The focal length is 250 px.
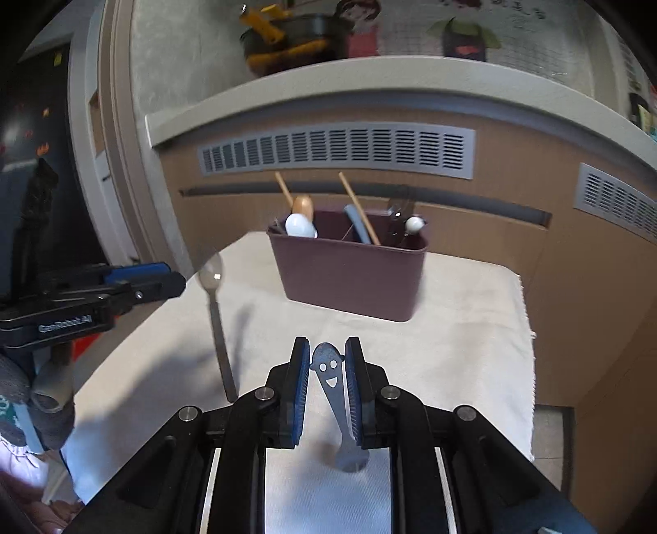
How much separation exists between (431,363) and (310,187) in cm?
37.1

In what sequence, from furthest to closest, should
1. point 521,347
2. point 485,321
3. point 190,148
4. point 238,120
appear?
point 190,148 → point 238,120 → point 485,321 → point 521,347

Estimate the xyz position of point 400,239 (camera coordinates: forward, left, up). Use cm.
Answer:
(30.8, -9.3, 4.9)

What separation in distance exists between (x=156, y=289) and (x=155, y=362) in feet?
0.667

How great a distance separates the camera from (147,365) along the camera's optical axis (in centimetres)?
26.7

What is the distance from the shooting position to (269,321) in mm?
324

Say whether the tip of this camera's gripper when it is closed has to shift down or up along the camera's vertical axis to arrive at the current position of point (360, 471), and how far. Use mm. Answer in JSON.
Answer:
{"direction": "down", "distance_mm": 123}

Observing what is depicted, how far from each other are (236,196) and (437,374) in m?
0.541

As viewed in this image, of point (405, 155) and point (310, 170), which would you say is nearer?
point (405, 155)

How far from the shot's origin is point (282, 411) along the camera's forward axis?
7.1 centimetres

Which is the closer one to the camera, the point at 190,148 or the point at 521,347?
the point at 521,347

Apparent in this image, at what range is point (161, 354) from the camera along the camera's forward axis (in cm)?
28.3

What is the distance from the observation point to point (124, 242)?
55.19 inches

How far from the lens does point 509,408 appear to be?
173 millimetres

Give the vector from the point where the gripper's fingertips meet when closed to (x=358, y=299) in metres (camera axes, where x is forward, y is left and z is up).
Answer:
(0.174, -0.037, 0.012)

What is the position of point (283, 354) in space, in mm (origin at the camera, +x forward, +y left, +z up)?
(278, 49, -87)

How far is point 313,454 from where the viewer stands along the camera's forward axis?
0.596ft

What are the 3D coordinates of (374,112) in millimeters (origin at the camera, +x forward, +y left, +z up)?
(330, -75, 261)

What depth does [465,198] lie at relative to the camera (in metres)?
0.352

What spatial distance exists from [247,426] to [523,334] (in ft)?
1.067

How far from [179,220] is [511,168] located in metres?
0.867

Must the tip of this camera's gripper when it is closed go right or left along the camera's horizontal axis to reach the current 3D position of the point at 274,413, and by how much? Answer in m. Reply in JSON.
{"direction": "left", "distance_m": 0.018}

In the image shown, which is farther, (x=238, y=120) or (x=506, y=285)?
(x=238, y=120)

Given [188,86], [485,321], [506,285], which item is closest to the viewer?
[485,321]

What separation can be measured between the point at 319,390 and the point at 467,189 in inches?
13.88

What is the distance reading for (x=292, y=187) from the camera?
0.479 meters

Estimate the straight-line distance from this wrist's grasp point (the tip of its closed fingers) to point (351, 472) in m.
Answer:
0.130
